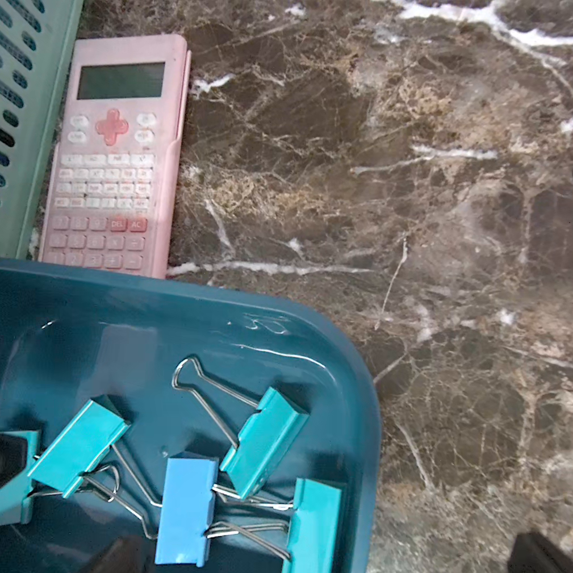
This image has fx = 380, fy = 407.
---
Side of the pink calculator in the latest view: left.
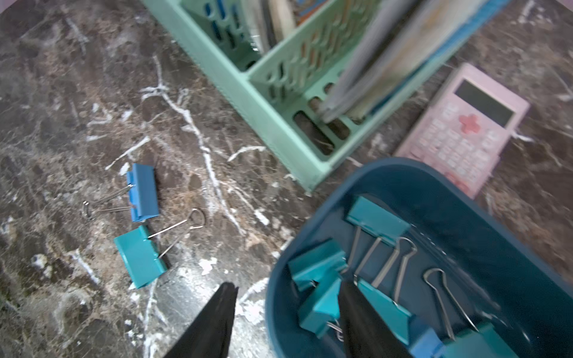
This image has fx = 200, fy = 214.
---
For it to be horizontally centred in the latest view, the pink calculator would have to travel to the left.
